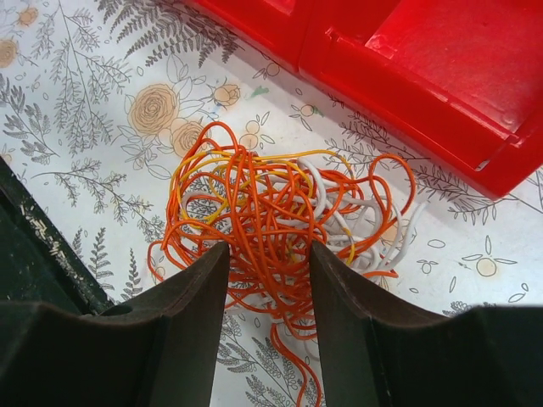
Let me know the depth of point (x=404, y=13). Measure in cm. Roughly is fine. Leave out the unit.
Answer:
20
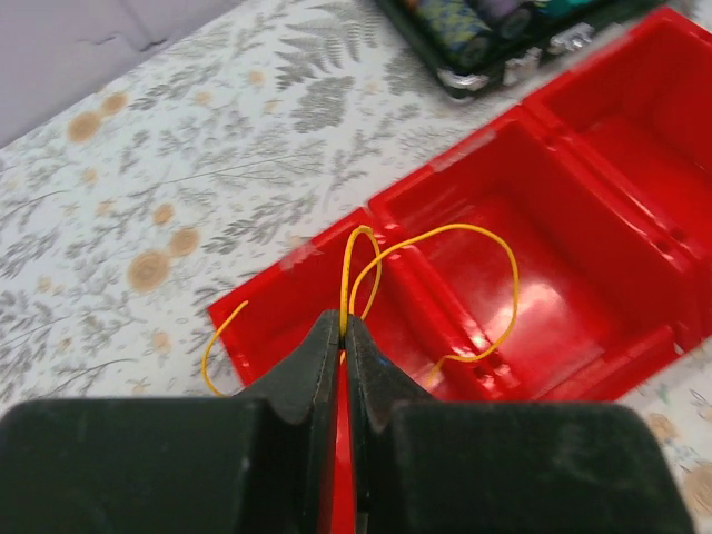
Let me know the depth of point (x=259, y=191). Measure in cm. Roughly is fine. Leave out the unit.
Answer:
39
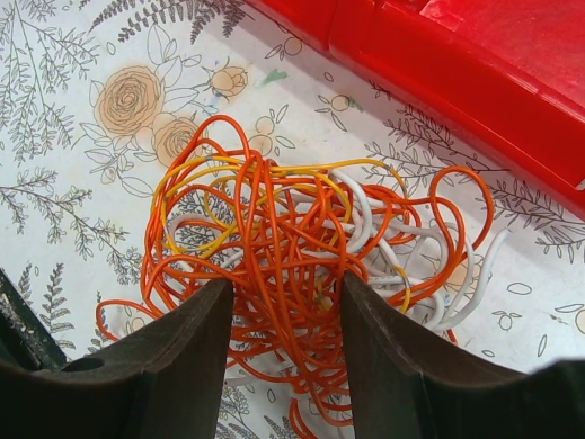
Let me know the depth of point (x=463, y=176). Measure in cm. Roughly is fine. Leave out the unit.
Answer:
18
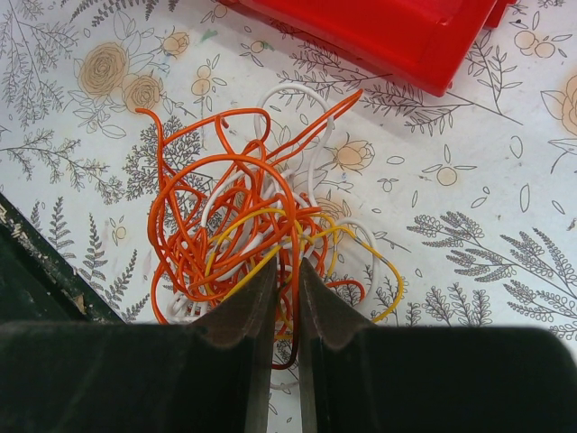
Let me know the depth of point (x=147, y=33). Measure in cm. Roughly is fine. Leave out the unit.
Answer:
24
